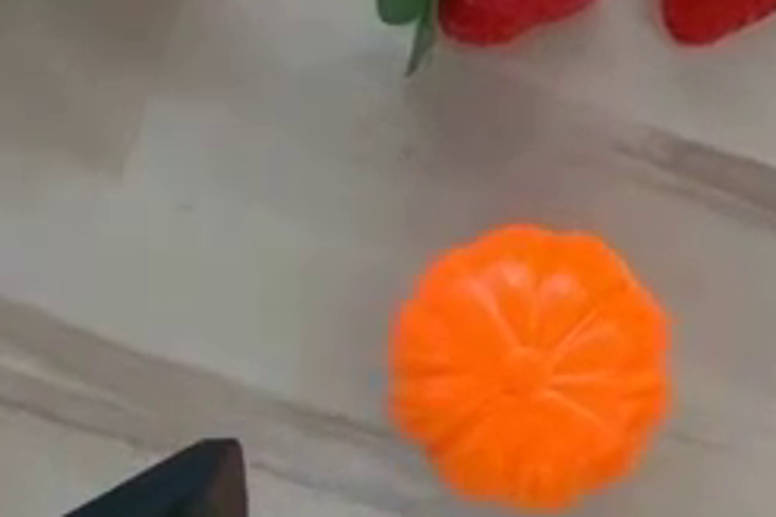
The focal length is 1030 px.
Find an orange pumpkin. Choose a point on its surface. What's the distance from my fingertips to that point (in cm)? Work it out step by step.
Where the fingertips would meet: at (597, 486), depth ≈ 10.9 cm
Orange pumpkin: at (534, 326), depth ≈ 17.4 cm
Forward = object depth - fingertip depth = 17.4 - 10.9 = 6.5 cm
Right of the fingertips ≈ -0.4 cm
Down from the fingertips ≈ -1.6 cm
Distance = sqrt(forward^2 + right^2 + down^2) = sqrt(6.5^2 + (-0.4)^2 + (-1.6)^2) = 6.7 cm
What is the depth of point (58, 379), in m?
0.214
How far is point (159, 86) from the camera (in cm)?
21.0
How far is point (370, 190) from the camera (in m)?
0.210
